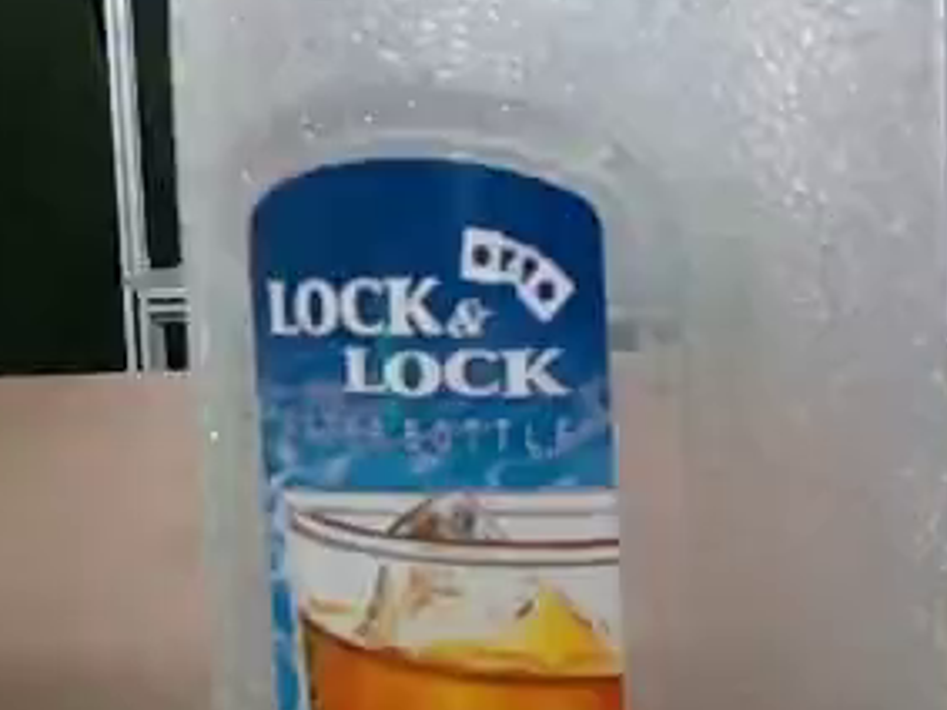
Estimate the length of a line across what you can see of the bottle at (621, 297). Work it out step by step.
Physical size ≈ 7.9 cm
Opposite edges: (198, 311), (944, 287)
Size in the image = sqrt((944 - 198)^2 + (311 - 287)^2) = 746 px
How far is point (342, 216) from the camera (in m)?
0.12
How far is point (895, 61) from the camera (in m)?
0.13
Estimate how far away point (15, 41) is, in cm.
223.0
